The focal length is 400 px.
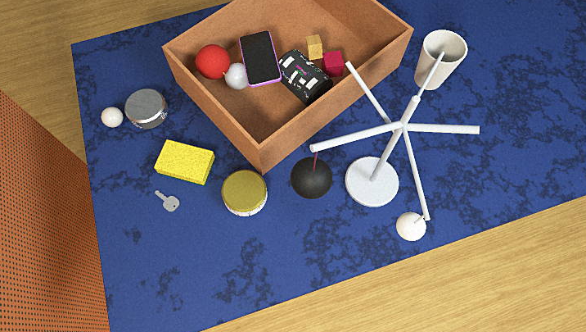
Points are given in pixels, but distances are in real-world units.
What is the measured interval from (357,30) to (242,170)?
43.5 centimetres

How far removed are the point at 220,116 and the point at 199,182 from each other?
0.438 feet

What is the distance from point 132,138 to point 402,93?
0.585 metres

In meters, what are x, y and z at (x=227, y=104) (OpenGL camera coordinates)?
(-0.143, 0.133, -0.849)

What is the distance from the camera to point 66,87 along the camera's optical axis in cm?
163.0

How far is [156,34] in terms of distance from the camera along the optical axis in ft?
3.040

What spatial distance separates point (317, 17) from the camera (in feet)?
3.112

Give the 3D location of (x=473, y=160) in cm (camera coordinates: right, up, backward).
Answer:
(35.9, 1.2, -80.9)

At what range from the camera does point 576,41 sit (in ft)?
3.056

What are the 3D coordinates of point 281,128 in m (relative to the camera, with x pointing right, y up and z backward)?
(-0.020, 0.067, -0.695)

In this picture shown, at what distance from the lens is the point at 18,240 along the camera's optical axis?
865 mm

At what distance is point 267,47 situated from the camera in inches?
32.75

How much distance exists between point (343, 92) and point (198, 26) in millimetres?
320

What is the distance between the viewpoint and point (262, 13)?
0.899 metres

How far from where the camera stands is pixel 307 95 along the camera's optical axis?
2.605 ft

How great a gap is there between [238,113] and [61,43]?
1350mm

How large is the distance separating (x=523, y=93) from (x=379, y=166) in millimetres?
415

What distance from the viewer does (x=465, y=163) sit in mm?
806
